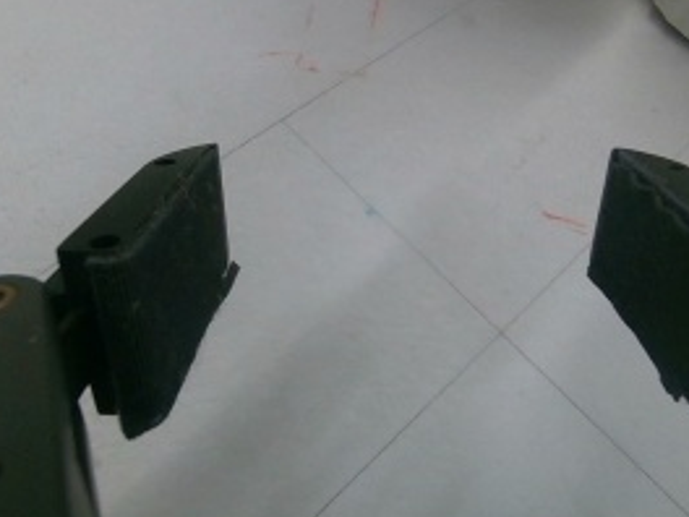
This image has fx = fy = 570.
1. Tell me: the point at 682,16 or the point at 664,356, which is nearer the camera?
point at 664,356
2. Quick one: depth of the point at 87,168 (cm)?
16.8
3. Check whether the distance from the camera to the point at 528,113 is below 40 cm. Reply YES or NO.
YES
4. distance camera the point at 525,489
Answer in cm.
13.3
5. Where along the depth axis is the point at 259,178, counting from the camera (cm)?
16.9
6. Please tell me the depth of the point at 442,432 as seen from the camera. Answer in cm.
13.8
